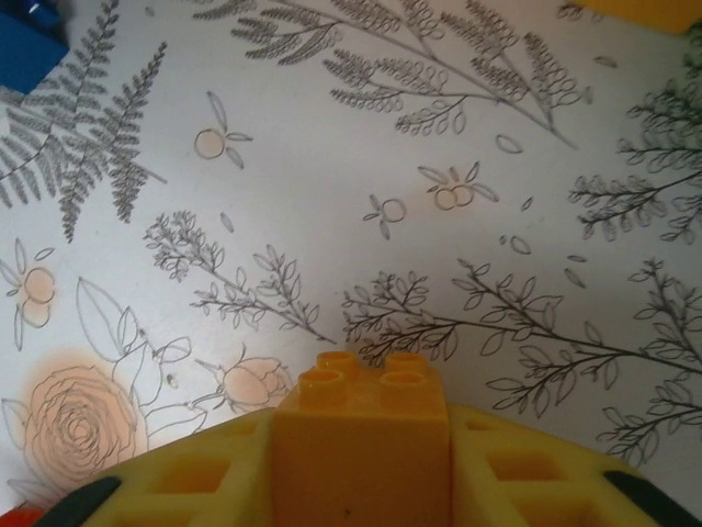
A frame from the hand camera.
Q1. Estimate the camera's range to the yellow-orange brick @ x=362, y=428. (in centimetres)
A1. 7.7 cm

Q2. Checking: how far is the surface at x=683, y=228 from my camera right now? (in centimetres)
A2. 9.3 cm

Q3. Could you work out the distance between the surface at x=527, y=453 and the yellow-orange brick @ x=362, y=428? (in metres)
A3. 0.028 m

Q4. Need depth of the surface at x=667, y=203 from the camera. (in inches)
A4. 3.7 in

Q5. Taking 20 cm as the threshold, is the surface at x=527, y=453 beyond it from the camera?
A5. No

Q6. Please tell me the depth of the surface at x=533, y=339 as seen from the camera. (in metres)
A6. 0.100 m

